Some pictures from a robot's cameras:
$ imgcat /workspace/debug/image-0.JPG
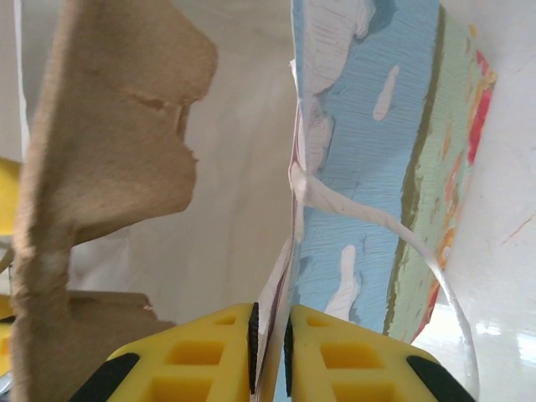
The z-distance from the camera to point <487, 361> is 28.9 cm.
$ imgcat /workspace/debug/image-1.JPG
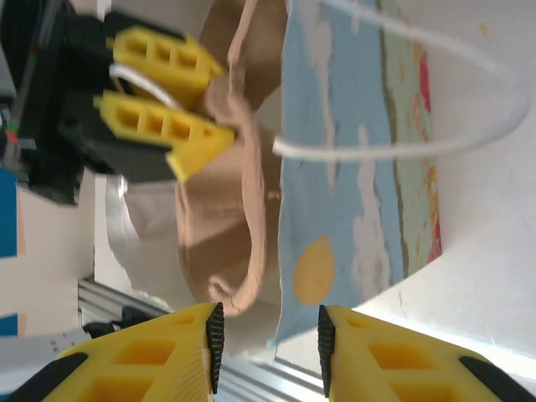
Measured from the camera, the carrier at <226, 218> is 20.8 cm away.
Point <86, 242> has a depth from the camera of 81.3 cm.
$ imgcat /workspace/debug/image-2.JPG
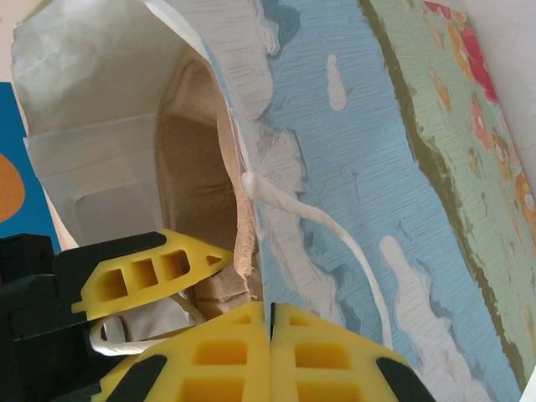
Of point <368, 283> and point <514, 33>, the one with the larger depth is point <514, 33>.
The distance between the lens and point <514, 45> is 22.3 cm.
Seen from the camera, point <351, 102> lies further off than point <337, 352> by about 5.8 cm.
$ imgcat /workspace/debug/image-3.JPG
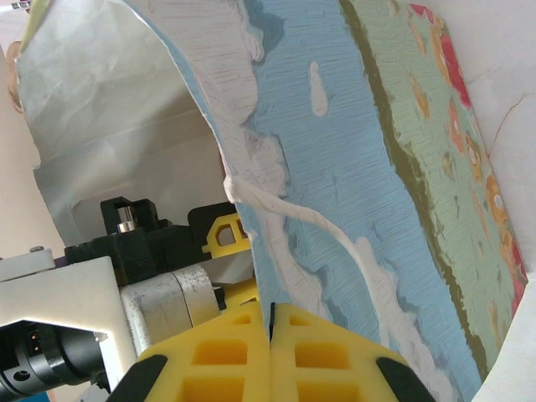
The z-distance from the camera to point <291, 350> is 6.6 cm.
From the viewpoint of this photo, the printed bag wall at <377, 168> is 15.0 cm away.
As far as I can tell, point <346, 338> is 7.0 cm from the camera.
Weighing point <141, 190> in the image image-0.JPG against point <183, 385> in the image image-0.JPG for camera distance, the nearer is point <183, 385> in the image image-0.JPG.
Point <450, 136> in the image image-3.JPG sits 20.2 cm from the camera.
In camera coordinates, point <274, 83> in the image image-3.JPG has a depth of 11.9 cm.
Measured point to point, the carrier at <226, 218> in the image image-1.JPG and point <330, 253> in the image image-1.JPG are 8.4 cm apart.
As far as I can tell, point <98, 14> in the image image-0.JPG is 7.8 cm from the camera.
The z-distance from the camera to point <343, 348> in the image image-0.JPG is 7.0 cm.
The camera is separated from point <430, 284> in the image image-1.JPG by 33.1 cm.
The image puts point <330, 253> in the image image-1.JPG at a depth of 14.4 cm.
